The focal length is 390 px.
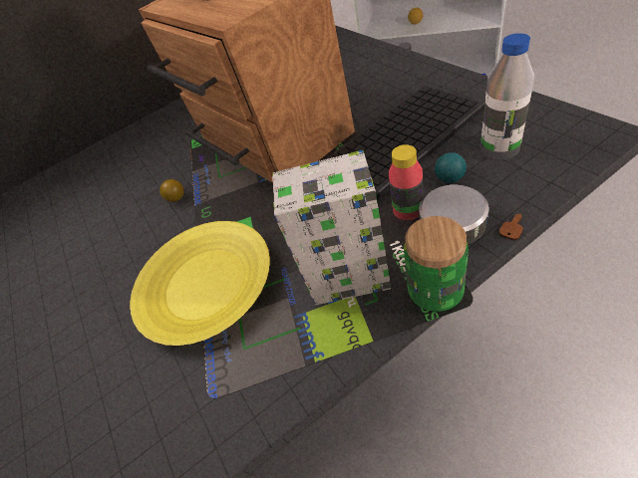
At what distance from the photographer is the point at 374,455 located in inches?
36.67

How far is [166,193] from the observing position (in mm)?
666

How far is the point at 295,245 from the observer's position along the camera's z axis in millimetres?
399

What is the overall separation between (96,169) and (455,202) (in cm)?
74.0

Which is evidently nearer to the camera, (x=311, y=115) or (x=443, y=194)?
(x=443, y=194)

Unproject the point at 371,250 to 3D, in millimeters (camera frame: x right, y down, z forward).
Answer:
(56, 12, 418)

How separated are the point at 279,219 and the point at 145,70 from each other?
727mm

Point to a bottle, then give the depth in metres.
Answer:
(406, 182), 0.490 metres

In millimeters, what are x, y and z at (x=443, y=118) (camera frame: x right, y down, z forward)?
(207, -202, 644)

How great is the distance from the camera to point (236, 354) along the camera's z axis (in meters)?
0.47

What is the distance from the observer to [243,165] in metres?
0.71

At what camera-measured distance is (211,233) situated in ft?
1.96

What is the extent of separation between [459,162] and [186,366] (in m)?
0.45

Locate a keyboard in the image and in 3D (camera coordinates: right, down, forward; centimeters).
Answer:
[412,126], at (15.6, -18.8, 64.7)

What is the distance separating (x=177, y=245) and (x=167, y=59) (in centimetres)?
29.8

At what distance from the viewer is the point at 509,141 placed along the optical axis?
21.77 inches

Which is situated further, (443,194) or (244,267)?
(244,267)

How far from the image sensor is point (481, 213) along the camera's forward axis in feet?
1.57

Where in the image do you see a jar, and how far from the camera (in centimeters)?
(436, 262), 37.4 centimeters

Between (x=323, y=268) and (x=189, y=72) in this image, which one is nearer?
(x=323, y=268)

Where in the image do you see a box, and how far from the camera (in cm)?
[333,226], 38.3 cm
